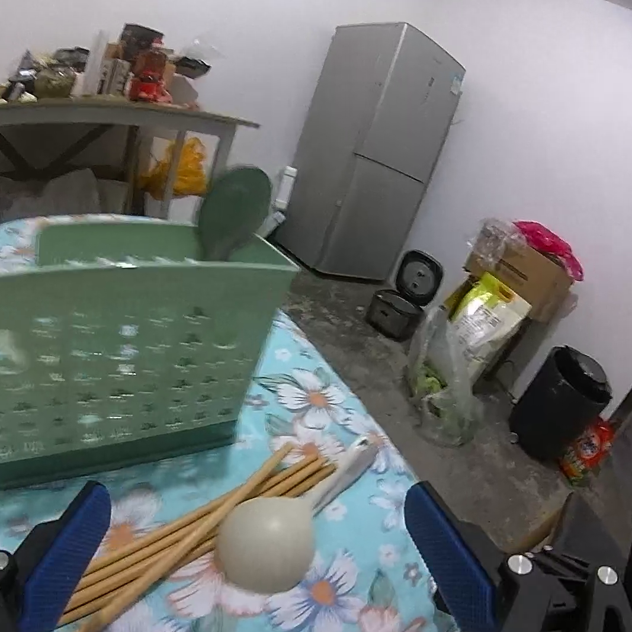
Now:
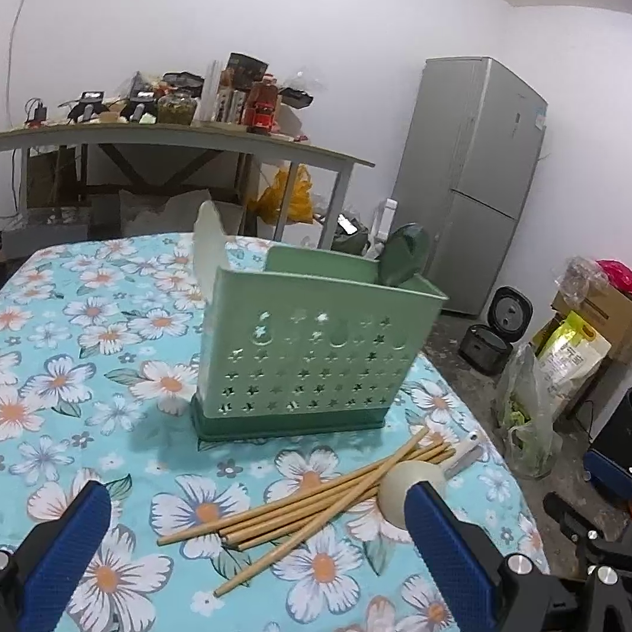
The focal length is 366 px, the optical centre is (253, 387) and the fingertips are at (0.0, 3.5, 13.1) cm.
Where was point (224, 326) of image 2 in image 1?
out of view
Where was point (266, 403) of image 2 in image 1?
[52, 439]
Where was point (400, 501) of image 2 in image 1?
[245, 558]
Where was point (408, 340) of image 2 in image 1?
[240, 334]
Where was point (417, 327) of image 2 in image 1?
[255, 314]
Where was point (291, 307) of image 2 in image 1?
[34, 319]
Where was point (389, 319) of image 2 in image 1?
[202, 310]
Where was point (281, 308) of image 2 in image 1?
[19, 323]
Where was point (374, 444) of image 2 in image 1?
[215, 474]
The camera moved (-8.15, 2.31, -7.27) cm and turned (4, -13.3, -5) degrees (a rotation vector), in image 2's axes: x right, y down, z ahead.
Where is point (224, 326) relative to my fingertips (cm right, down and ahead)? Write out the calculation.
Same point in image 1: out of view, so can't triangulate
Estimated depth: about 22.3 cm
Right of the camera = (x - centre x) * depth / focal length = (224 - 253) * 22.3 / 366 = -1.8 cm
Down from the camera = (y - centre y) * depth / focal length = (326 - 387) * 22.3 / 366 = -3.7 cm
Offset = (right, down, depth) - fingertips = (-1.8, -3.7, 22.3) - (0.0, 3.5, 13.1) = (-1.8, -7.2, 9.2) cm
Between the fingers? no
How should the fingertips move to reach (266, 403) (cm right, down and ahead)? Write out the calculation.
Same point in image 1: (52, 439)
Lens distortion: too large to triangulate
Estimated depth: about 27.6 cm
Right of the camera = (x - centre x) * depth / focal length = (266 - 253) * 27.6 / 366 = 1.0 cm
Down from the camera = (y - centre y) * depth / focal length = (403 - 387) * 27.6 / 366 = 1.2 cm
Offset = (right, down, depth) - fingertips = (1.0, 1.2, 27.6) - (0.0, 3.5, 13.1) = (1.0, -2.3, 14.5) cm
Between the fingers? no
